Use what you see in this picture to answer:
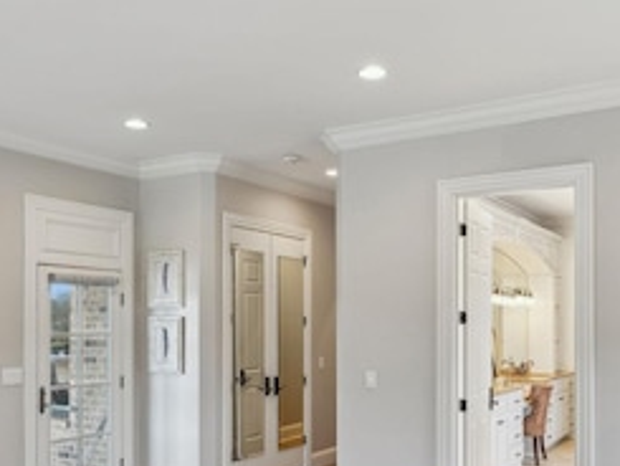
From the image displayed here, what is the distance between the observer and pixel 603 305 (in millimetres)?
3980

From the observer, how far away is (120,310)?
585cm

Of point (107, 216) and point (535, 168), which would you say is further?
point (107, 216)

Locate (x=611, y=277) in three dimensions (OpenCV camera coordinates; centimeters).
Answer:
(171, 27, 398)

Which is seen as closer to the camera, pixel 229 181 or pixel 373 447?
pixel 373 447

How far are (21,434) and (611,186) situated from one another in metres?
4.29

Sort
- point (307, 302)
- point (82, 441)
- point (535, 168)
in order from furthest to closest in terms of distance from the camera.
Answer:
point (307, 302), point (82, 441), point (535, 168)

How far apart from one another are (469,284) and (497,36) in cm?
168

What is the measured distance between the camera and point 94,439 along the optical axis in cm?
557

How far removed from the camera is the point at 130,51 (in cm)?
368

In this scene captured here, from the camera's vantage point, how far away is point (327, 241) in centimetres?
733

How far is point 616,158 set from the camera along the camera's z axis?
4.07 metres

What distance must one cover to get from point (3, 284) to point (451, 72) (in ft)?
11.0

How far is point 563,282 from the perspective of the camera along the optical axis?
27.8ft

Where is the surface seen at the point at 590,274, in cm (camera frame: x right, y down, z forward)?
(162, 26, 403)

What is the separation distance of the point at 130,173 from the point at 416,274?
2760 mm

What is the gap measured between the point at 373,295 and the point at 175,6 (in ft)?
7.63

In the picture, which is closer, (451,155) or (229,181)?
(451,155)

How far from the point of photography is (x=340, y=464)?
4731mm

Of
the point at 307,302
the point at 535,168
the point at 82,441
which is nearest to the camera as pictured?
the point at 535,168

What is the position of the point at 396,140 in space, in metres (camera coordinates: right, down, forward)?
(0.57, -0.57, 4.82)

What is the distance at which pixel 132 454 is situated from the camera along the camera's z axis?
5755mm

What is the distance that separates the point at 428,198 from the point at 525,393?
311cm
